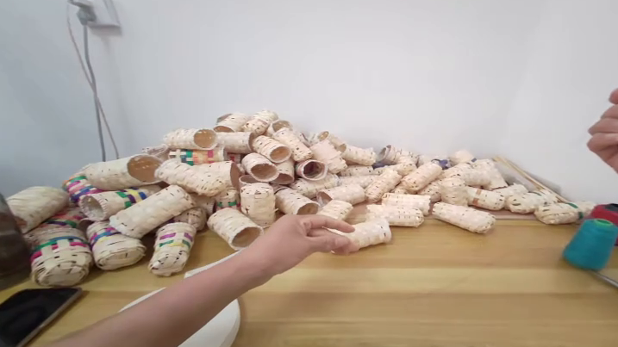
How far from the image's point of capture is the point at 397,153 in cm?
83.7

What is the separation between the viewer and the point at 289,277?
42.6 cm

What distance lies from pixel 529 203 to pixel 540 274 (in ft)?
0.827

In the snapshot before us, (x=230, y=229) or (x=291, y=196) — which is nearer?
(x=230, y=229)

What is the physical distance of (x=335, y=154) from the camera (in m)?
0.691

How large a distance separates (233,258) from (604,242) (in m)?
0.555

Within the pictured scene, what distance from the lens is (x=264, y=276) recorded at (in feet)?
0.873

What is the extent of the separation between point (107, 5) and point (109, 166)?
23.46 inches

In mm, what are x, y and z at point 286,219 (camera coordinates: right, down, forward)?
(-22, 65, 302)

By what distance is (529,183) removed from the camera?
0.661 m

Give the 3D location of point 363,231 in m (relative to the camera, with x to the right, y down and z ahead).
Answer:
(0.098, 0.133, 0.478)

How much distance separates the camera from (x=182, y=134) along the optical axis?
23.29 inches

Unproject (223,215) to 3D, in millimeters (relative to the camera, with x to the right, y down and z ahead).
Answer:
(-152, 100, 527)

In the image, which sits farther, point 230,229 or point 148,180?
point 148,180

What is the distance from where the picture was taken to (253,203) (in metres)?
0.541

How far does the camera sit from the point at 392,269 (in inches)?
16.87

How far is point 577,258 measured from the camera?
1.348 ft

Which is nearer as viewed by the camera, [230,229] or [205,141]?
[230,229]

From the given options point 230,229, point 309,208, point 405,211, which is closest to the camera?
point 230,229

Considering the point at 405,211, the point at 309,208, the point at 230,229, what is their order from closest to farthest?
the point at 230,229
the point at 405,211
the point at 309,208

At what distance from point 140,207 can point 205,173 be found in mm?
122

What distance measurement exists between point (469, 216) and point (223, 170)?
515 mm

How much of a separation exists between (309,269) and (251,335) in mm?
131
